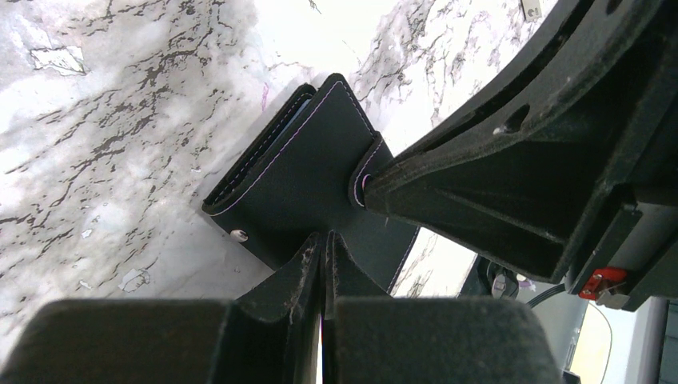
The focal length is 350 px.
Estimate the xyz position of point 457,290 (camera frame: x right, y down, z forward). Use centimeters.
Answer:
(9.7, 8.0, 29.1)

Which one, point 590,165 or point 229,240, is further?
point 229,240

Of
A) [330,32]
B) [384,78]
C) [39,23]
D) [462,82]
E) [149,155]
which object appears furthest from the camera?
[462,82]

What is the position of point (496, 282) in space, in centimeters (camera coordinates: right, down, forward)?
(15.0, 8.3, 33.5)

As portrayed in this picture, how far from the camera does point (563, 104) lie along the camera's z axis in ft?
0.256

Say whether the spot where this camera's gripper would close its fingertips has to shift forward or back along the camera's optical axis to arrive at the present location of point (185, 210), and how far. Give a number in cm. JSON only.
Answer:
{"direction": "back", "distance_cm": 2.6}

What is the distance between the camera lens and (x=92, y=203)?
0.103 meters

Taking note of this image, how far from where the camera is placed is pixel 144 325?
32 millimetres

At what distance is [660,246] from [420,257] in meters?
0.157

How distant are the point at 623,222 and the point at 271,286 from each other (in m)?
0.092

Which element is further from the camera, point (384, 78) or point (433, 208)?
point (384, 78)

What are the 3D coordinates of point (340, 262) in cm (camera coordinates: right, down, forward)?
(-0.1, 2.0, 10.5)

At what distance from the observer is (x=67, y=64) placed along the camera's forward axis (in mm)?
96

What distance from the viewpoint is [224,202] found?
122mm

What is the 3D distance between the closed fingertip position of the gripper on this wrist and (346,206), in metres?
0.022

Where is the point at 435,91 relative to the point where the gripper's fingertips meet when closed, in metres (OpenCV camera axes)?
(0.070, -0.089, 0.084)

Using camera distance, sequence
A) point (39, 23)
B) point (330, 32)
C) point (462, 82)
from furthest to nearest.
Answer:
point (462, 82) → point (330, 32) → point (39, 23)

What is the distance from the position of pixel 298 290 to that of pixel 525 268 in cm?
8.8

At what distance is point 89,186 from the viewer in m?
0.102

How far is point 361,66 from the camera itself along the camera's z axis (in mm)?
179

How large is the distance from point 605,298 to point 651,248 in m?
0.023

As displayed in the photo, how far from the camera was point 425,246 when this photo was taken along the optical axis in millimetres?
246

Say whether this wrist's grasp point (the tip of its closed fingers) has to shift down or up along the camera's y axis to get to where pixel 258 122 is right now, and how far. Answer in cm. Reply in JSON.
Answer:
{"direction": "up", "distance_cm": 4.9}

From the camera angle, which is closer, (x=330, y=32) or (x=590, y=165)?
(x=590, y=165)

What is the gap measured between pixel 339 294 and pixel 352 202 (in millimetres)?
83

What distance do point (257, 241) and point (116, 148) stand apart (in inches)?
2.20

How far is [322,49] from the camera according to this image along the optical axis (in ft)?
0.523
